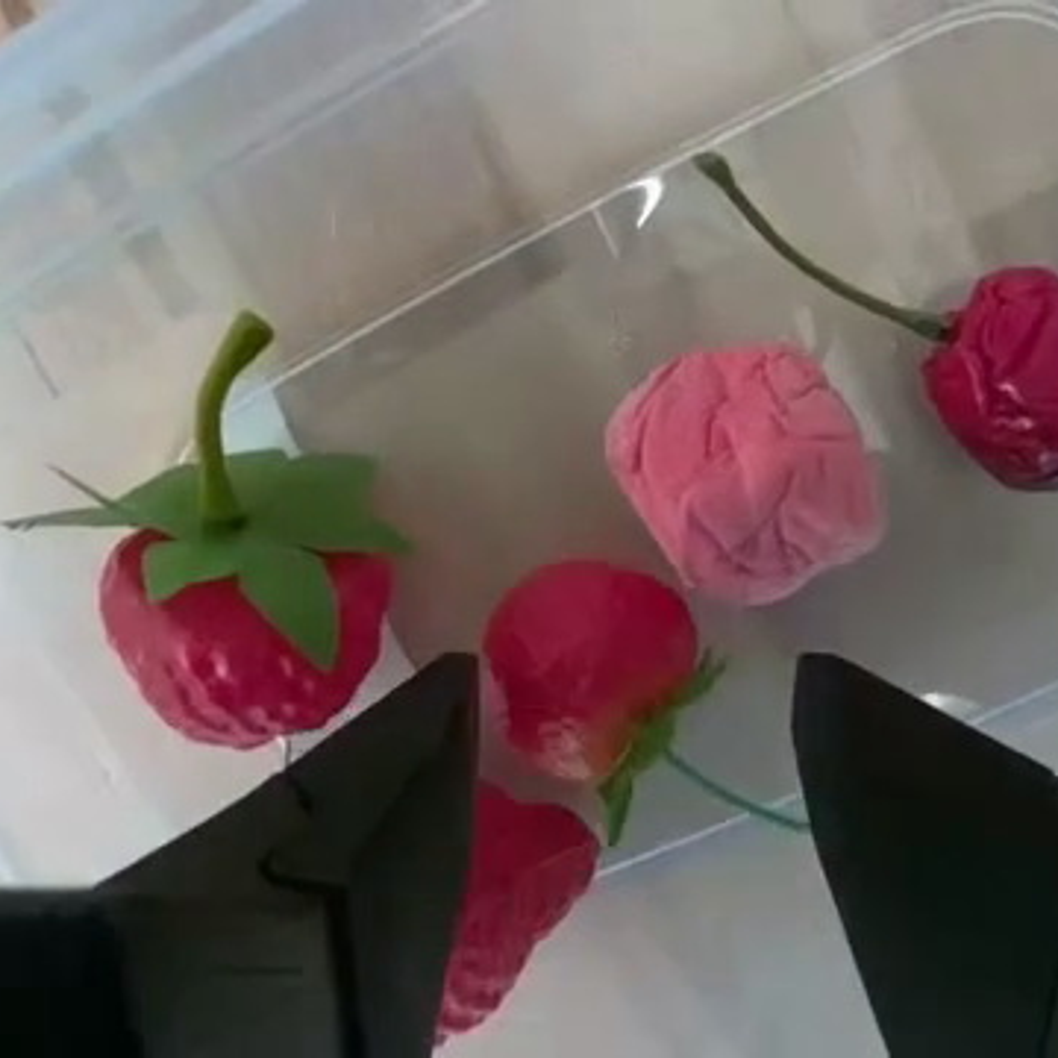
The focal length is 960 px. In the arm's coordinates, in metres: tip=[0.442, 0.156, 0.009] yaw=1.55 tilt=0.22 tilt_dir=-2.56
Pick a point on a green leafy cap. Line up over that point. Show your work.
Green leafy cap: at (295, 598)
Where the gripper would land: (656, 701)
Error right in the image ≈ -0.037 m
Error up in the image ≈ 0.014 m
Image right, in the arm's axes = (cos(yaw), sin(yaw)) = (cos(1.55), sin(1.55)) = (0.021, 1.000)
Image up, in the arm's axes = (-sin(yaw), cos(yaw)) = (-1.000, 0.021)
Move = error right × image right + error up × image up = -0.037 × (0.021, 1.000) + 0.014 × (-1.000, 0.021) = (-0.015, -0.037) m
Target = tip + move = (0.442, 0.156) + (-0.015, -0.037) = (0.427, 0.119) m
Length of the move = √((-0.015)² + (-0.037)²) = 0.040 m
Lined up before moving (within 0.02 m)? 0.040 ≥ 0.02, so no
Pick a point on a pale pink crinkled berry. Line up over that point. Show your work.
Pale pink crinkled berry: at (742, 468)
Where the gripper would land: (656, 701)
Error right in the image ≈ 0.009 m
Error up in the image ≈ 0.027 m
Image right, in the arm's axes = (cos(yaw), sin(yaw)) = (cos(1.55), sin(1.55)) = (0.021, 1.000)
Image up, in the arm's axes = (-sin(yaw), cos(yaw)) = (-1.000, 0.021)
Move = error right × image right + error up × image up = 0.009 × (0.021, 1.000) + 0.027 × (-1.000, 0.021) = (-0.027, 0.010) m
Target = tip + move = (0.442, 0.156) + (-0.027, 0.010) = (0.415, 0.166) m
Length of the move = √((-0.027)² + 0.010²) = 0.029 m
Lined up before moving (within 0.02 m)? 0.029 ≥ 0.02, so no
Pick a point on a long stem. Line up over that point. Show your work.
Long stem: at (815, 265)
Where the gripper would land: (656, 701)
Error right in the image ≈ 0.019 m
Error up in the image ≈ 0.051 m
Image right, in the arm's axes = (cos(yaw), sin(yaw)) = (cos(1.55), sin(1.55)) = (0.021, 1.000)
Image up, in the arm's axes = (-sin(yaw), cos(yaw)) = (-1.000, 0.021)
Move = error right × image right + error up × image up = 0.019 × (0.021, 1.000) + 0.051 × (-1.000, 0.021) = (-0.051, 0.020) m
Target = tip + move = (0.442, 0.156) + (-0.051, 0.020) = (0.391, 0.176) m
Length of the move = √((-0.051)² + 0.020²) = 0.055 m
Lined up before moving (within 0.02 m)? 0.055 ≥ 0.02, so no
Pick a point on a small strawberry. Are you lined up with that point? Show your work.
Small strawberry: at (592, 662)
Where the gripper would land: (656, 701)
Error right in the image ≈ -0.007 m
Error up in the image ≈ 0.006 m
Image right, in the arm's axes = (cos(yaw), sin(yaw)) = (cos(1.55), sin(1.55)) = (0.021, 1.000)
Image up, in the arm's axes = (-sin(yaw), cos(yaw)) = (-1.000, 0.021)
Move = error right × image right + error up × image up = -0.007 × (0.021, 1.000) + 0.006 × (-1.000, 0.021) = (-0.006, -0.007) m
Target = tip + move = (0.442, 0.156) + (-0.006, -0.007) = (0.436, 0.149) m
Length of the move = √((-0.006)² + (-0.007)²) = 0.009 m
Lined up (within 0.02 m)? 0.009 < 0.02, so yes
